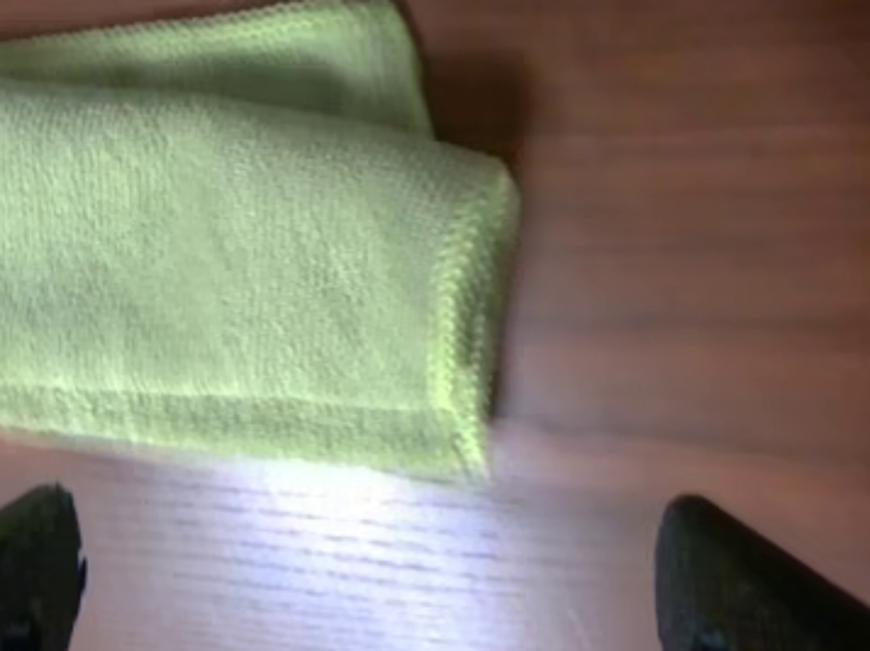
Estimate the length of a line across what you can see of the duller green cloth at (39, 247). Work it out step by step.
Physical size ≈ 9.7 cm
Edges: (21, 431), (61, 38)
Size in the image = √((61 − 21)² + (431 − 38)²) = 395 px
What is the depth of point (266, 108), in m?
0.158
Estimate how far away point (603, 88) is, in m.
0.157
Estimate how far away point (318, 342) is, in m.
0.157
